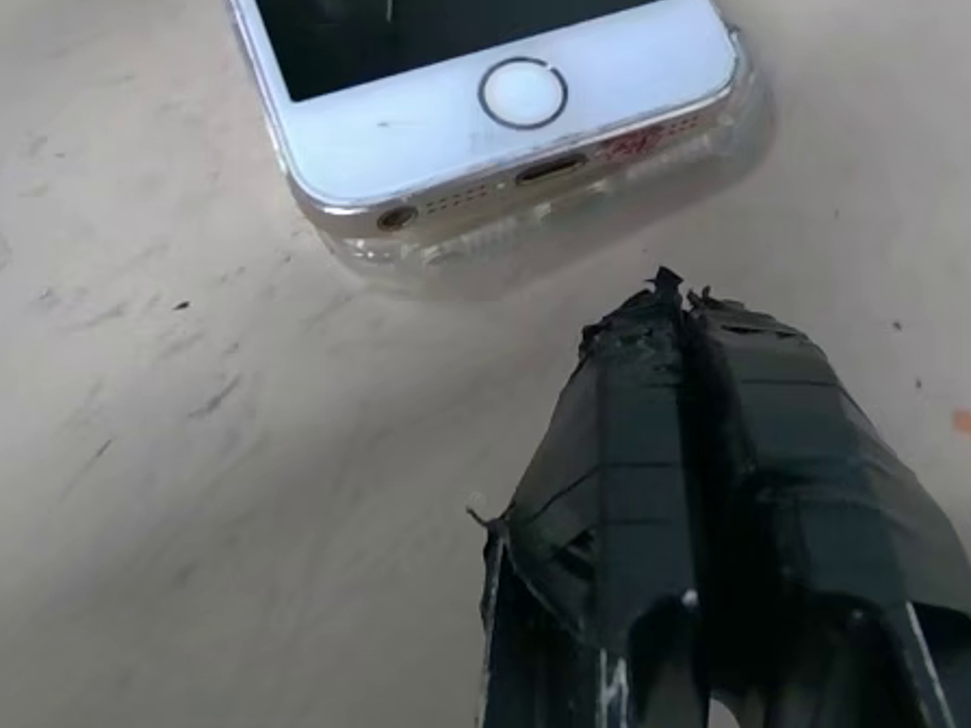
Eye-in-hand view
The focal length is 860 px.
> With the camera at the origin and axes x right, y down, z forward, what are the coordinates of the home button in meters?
(-0.009, -0.022, 0.109)
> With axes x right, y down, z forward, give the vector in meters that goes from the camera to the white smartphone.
(-0.016, -0.034, 0.114)
